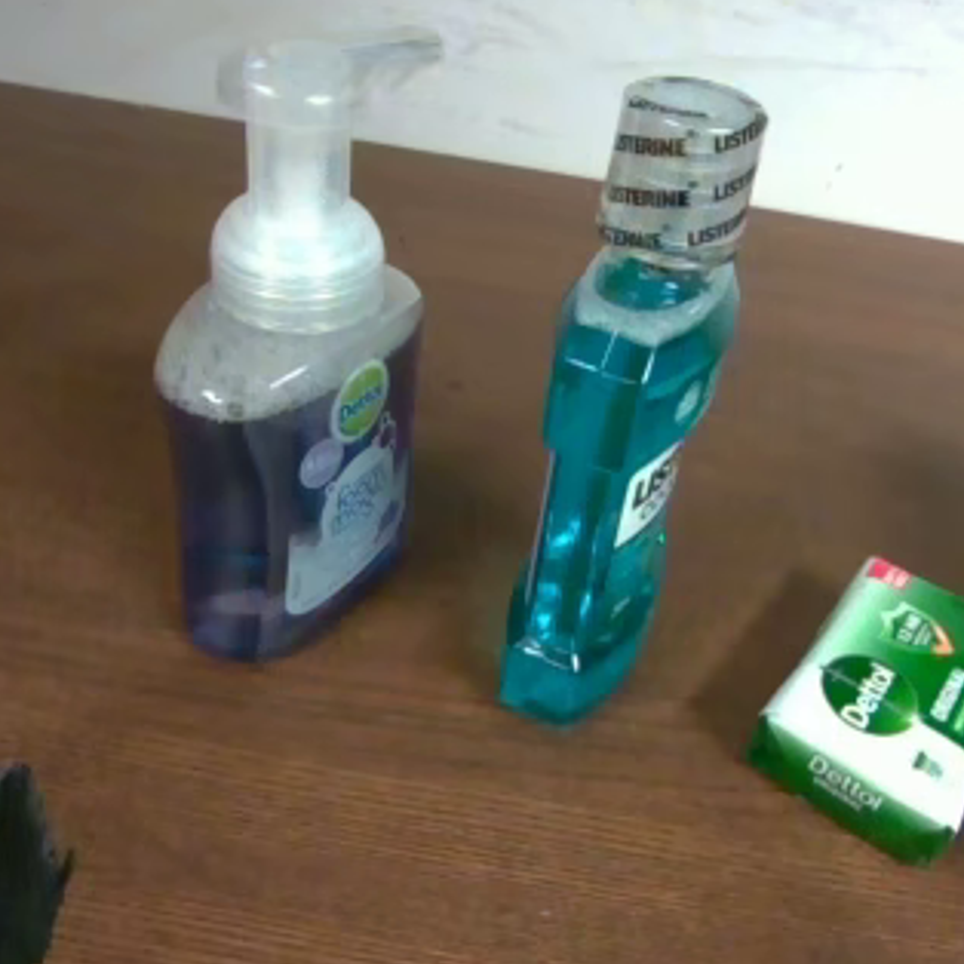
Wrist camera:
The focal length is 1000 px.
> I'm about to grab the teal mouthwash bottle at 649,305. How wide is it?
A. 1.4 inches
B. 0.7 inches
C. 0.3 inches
A
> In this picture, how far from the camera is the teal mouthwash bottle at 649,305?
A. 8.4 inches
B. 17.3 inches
A
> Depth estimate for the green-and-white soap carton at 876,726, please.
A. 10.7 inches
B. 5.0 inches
A
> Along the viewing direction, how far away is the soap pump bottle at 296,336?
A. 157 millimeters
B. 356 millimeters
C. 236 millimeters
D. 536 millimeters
C
